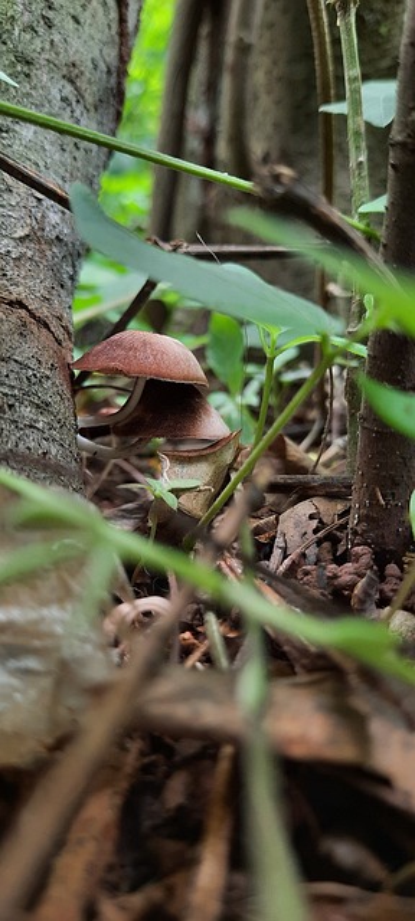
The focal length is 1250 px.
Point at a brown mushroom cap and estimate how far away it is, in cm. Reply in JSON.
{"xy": [143, 359], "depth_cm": 57.8}
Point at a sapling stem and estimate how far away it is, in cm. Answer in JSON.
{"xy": [264, 443], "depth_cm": 42.6}
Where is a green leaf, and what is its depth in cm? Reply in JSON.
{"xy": [198, 275], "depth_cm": 40.7}
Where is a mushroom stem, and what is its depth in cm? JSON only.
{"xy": [120, 413], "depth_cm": 62.4}
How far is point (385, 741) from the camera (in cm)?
36.4
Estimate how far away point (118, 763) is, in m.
0.383
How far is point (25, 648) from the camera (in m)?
0.391
